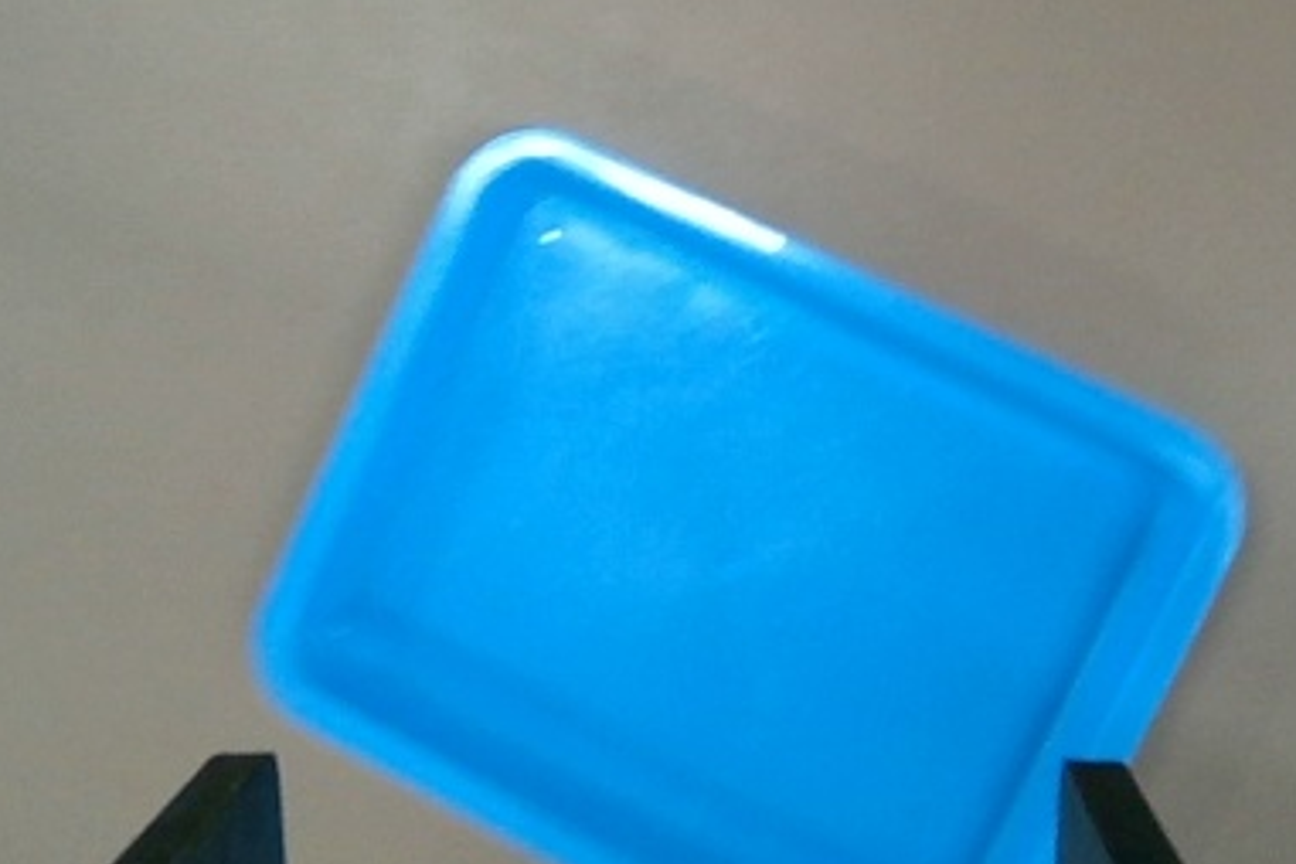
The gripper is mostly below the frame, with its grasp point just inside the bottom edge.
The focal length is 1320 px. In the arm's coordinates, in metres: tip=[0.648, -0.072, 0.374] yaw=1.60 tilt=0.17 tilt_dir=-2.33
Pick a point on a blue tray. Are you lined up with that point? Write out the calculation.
Blue tray: pixel (729, 573)
Going straight down, the gripper lands at: (840, 513)
Error right in the picture ≈ -0.047 m
Error up in the picture ≈ -0.024 m
Picture right, in the arm's axes = (cos(yaw), sin(yaw)) = (cos(1.60), sin(1.60)) = (-0.029, 1.000)
Picture up, in the arm's axes = (-sin(yaw), cos(yaw)) = (-1.000, -0.029)
Move = error right × picture right + error up × picture up = -0.047 × (-0.029, 1.000) + (-0.024) × (-1.000, -0.029) = (0.025, -0.046) m
New position = tip + move = (0.648, -0.072) + (0.025, -0.046) = (0.673, -0.118) m
Distance to move = √(0.025² + (-0.046)²) = 0.052 m
Lined up (within 0.02 m)? 0.052 ≥ 0.02, so no
